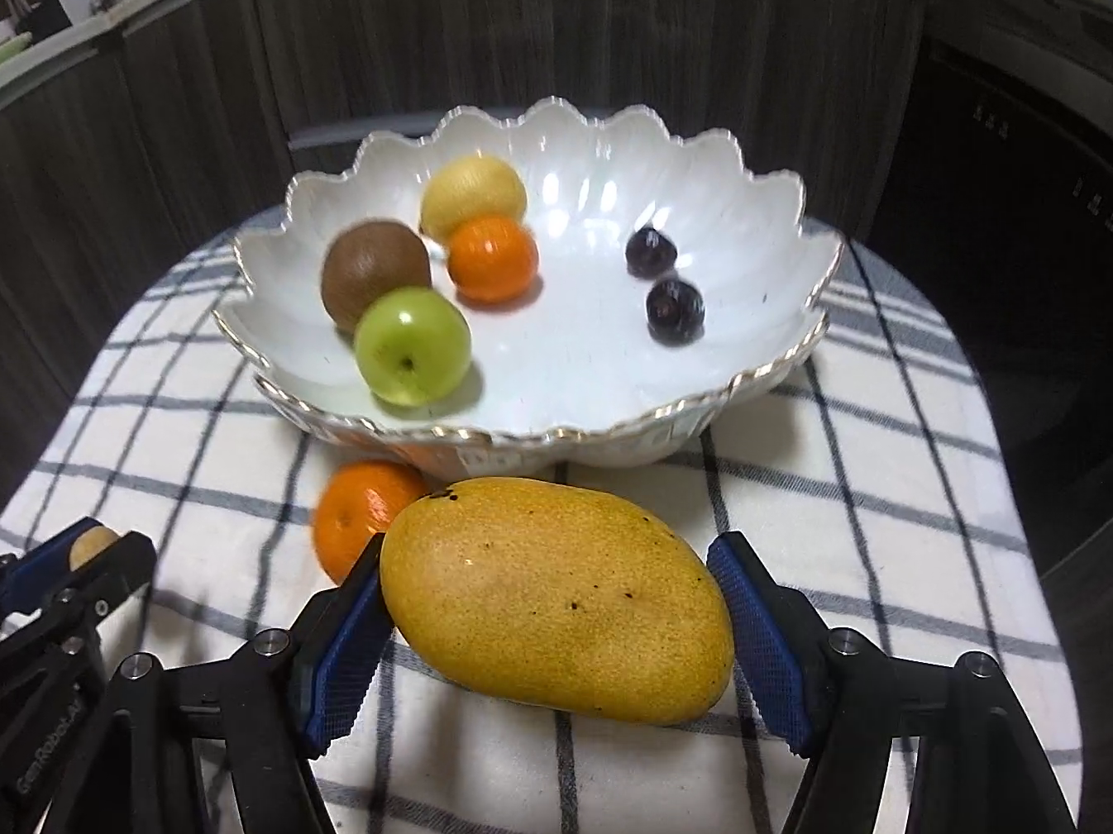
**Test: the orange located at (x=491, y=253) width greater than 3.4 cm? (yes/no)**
yes

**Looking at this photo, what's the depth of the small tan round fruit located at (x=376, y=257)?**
approx. 21.6 cm

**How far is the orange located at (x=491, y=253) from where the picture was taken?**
approx. 23.7 cm

